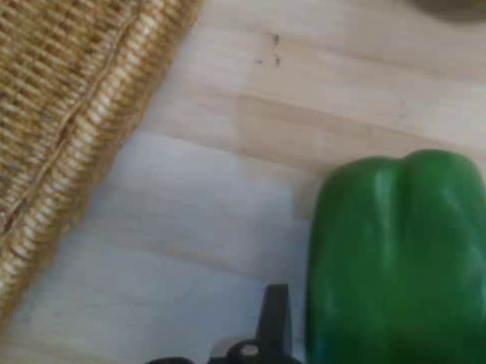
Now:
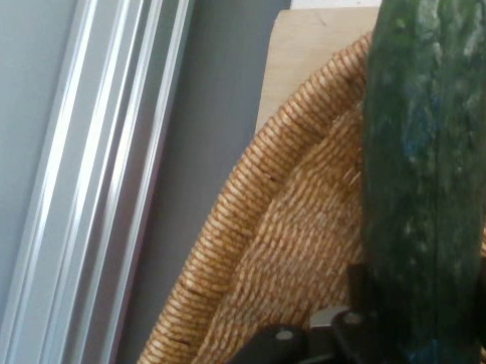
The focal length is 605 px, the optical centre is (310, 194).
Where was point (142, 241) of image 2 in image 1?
out of view
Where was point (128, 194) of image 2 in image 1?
out of view
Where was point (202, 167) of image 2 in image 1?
out of view
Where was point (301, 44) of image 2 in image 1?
out of view
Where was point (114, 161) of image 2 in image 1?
out of view
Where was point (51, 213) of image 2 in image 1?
out of view
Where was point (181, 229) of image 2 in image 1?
out of view
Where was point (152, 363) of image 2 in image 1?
out of view
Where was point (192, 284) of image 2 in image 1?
out of view
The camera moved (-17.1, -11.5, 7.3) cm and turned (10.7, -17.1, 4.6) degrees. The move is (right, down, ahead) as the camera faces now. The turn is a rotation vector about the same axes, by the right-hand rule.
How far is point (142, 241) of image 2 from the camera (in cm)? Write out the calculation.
In image 1: out of view, so can't triangulate
Estimated depth ≈ 46.0 cm
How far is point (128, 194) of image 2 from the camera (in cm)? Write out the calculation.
In image 1: out of view, so can't triangulate
Estimated depth ≈ 44.4 cm
